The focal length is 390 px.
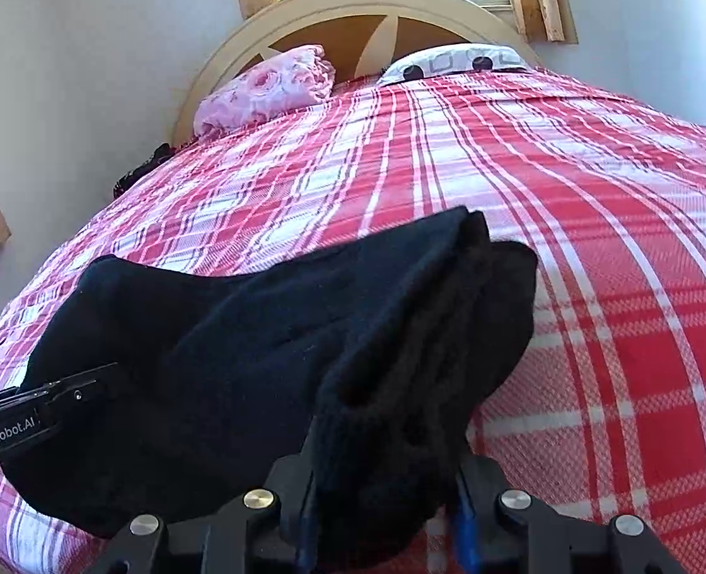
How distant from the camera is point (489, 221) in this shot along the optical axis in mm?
254

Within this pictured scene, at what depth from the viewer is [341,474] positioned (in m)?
0.09

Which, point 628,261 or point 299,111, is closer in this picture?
point 628,261

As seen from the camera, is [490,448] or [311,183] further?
[311,183]

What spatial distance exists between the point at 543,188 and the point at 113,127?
7.866 feet

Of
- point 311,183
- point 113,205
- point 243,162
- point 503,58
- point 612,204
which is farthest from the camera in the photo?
point 503,58

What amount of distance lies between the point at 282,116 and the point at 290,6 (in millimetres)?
771

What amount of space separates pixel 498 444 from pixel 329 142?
2.235 feet

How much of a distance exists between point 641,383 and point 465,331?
89 millimetres

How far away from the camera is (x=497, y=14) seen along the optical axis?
146.7 cm

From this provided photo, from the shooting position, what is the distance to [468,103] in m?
0.78

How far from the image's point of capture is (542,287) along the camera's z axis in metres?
0.19

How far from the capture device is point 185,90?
1.76m

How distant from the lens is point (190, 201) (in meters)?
0.61

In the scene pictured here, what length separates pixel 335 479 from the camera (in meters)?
0.09

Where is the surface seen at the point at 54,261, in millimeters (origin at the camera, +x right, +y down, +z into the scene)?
(-704, -79, 712)

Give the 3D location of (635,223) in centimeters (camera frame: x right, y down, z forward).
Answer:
(18.7, -4.7, 20.7)

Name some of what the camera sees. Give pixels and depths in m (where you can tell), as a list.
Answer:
- pants [227, 344]
- plaid sheet [661, 299]: 0.153 m
